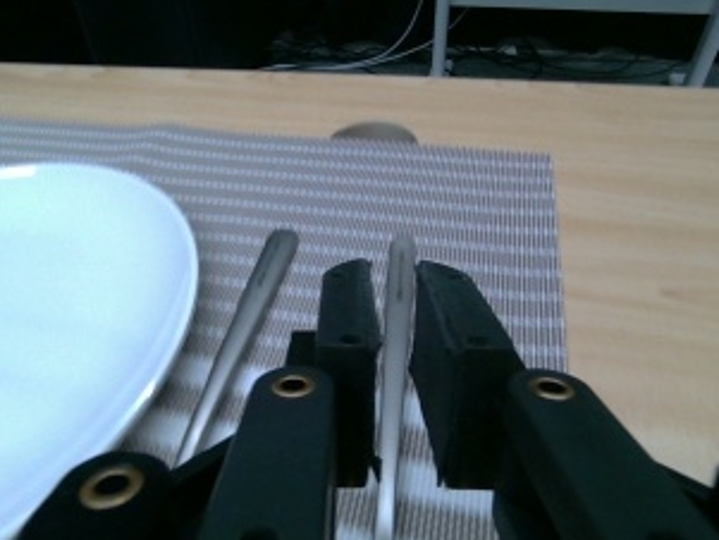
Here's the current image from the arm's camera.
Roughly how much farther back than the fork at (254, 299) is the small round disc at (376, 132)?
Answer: approx. 9.0cm
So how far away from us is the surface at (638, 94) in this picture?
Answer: approx. 30.6cm
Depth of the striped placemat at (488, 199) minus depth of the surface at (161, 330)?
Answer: approx. 6.8cm
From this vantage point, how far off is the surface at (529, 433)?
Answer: approx. 6.4cm
